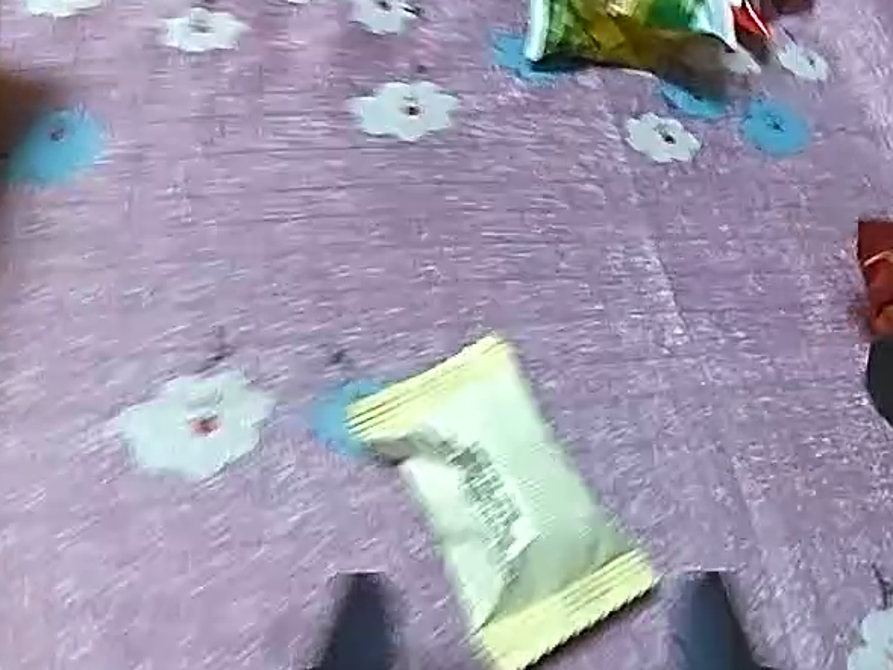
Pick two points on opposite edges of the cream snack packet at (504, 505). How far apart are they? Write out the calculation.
Real size ≈ 5.5 cm
Edges: (426, 368), (579, 635)
Size in pixels = √((579 − 426)² + (635 − 368)²) = 308 px
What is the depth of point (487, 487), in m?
0.153
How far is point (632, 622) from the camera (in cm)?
16.5
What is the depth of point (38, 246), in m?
0.174
